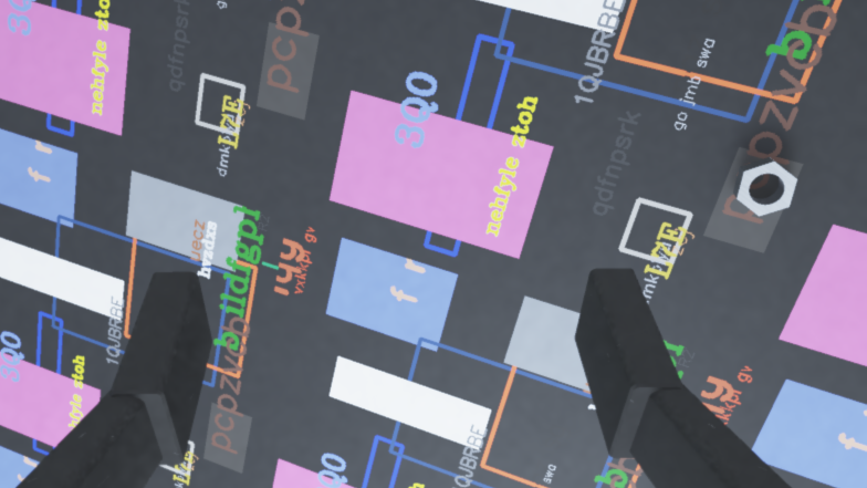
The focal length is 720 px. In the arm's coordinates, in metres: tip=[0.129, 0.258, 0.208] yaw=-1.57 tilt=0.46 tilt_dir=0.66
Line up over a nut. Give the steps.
Nut: at (771, 201)
Spot straight below the gripper: (480, 186)
Offset right in the picture ~ 0.097 m
Offset up in the picture ~ 0.002 m
Picture right, in the arm's axes = (cos(yaw), sin(yaw)) = (cos(-1.57), sin(-1.57)) = (0.001, -1.000)
Picture up, in the arm's axes = (-sin(yaw), cos(yaw)) = (1.000, 0.001)
Move = offset right * picture right + offset up * picture up = 0.097 * (0.001, -1.000) + 0.002 * (1.000, 0.001) = (0.002, -0.097) m
Goal = tip + move = (0.129, 0.258) + (0.002, -0.097) = (0.131, 0.161) m
Distance to move = sqrt(0.002**2 + (-0.097)**2) = 0.097 m
Lined up already (within 0.02 m)? 0.097 >= 0.02, so no
